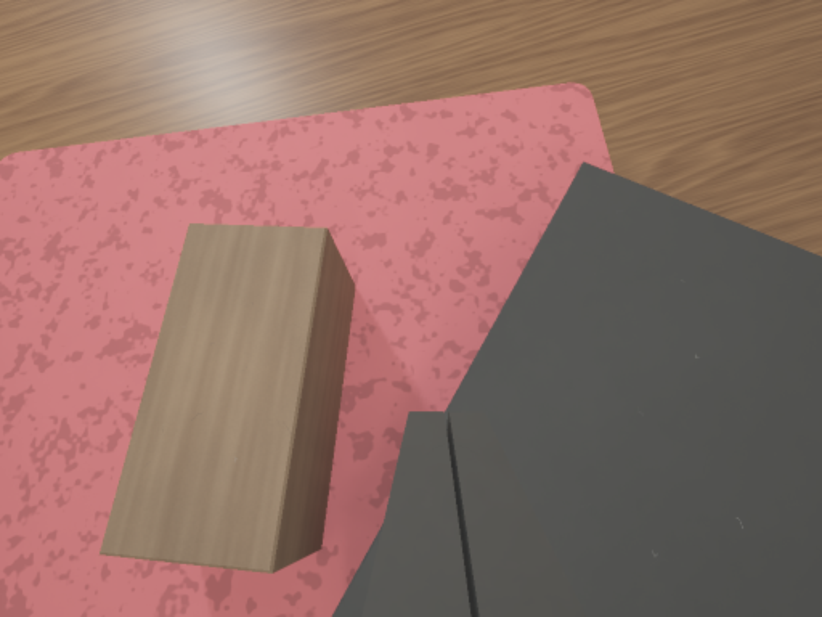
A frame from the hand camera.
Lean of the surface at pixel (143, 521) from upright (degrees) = 90
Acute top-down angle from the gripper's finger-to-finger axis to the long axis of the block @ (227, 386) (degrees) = 86
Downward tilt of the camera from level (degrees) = 69
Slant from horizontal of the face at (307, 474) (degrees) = 90
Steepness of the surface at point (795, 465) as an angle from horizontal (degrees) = 0
